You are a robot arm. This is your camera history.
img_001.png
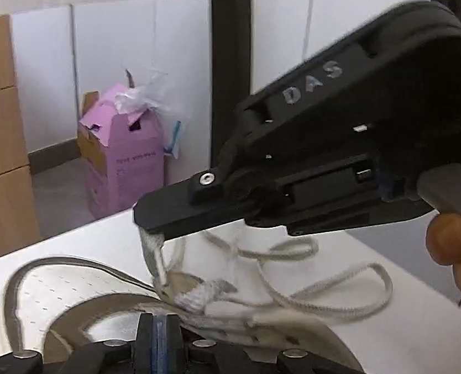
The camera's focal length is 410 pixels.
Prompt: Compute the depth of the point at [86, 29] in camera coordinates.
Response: Roughly 979 millimetres.

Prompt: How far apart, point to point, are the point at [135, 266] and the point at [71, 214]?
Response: Best guess: 775 millimetres.

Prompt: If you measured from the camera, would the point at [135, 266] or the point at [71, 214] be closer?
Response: It's the point at [135, 266].

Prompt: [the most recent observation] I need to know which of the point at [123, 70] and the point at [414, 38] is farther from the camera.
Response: I'd go with the point at [123, 70].

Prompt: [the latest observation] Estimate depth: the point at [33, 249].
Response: The depth is 296 millimetres.

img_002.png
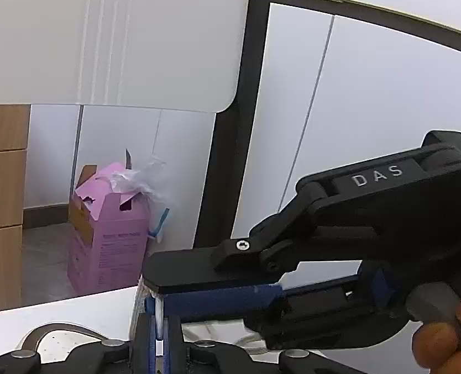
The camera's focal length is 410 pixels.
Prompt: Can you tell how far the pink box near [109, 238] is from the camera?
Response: 851 millimetres from the camera.

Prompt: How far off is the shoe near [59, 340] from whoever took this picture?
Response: It's roughly 229 millimetres from the lens.

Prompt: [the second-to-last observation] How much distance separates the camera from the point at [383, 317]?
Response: Roughly 275 millimetres from the viewpoint.

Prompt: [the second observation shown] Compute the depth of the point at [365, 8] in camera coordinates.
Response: Depth: 544 millimetres.

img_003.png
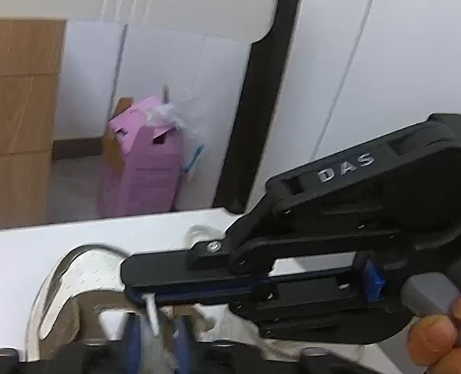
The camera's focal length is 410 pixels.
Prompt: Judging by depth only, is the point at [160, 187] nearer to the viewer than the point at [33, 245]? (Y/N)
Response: N

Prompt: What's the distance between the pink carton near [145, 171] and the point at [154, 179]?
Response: Best guess: 33 millimetres.

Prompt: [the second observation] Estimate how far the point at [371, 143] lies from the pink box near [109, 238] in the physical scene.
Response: ~567 millimetres

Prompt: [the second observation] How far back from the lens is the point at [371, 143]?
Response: Approximately 566 millimetres.

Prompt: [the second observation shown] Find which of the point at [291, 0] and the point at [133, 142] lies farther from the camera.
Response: Farther: the point at [133, 142]

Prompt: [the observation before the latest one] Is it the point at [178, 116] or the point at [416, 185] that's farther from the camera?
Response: The point at [178, 116] is further.

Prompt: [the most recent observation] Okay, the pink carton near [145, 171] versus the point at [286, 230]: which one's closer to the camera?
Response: The point at [286, 230] is the nearer one.

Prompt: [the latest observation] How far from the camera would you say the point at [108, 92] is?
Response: It's 1184 millimetres away.

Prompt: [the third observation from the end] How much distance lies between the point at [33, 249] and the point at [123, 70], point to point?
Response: It comes to 709 millimetres.

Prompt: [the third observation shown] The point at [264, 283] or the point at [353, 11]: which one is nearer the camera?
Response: The point at [264, 283], I think.

